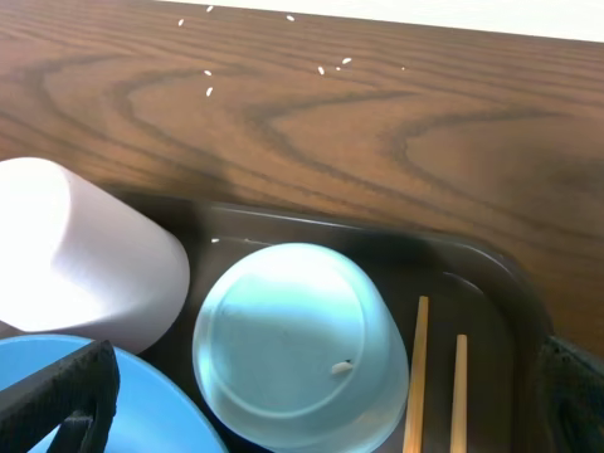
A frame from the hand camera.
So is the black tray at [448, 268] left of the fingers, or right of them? right
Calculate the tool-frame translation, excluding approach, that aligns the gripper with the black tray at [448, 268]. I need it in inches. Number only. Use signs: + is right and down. [2.3, 1.2]
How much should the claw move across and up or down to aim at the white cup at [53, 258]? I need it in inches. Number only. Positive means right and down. [-3.8, -0.1]
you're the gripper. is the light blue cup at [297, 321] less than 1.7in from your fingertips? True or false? True.
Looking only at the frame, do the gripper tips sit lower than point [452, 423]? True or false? False.
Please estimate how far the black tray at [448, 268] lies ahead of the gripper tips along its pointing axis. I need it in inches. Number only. 4.0
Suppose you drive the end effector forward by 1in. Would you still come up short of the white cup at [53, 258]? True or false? True.
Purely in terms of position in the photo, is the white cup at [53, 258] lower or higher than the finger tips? Higher.
